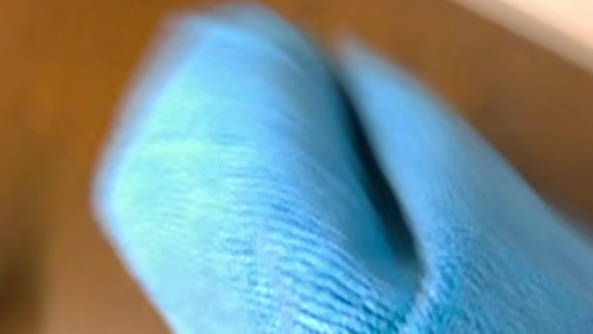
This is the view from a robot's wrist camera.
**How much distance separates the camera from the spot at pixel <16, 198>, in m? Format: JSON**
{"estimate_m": 0.469}

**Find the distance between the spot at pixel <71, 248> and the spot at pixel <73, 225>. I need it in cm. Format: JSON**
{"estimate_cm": 2.0}

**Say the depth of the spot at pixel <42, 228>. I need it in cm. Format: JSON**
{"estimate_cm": 45.6}

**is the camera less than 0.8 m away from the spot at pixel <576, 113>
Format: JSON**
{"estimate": true}

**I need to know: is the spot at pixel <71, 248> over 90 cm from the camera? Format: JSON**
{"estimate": false}

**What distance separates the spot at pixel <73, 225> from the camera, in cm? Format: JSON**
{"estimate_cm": 45.6}

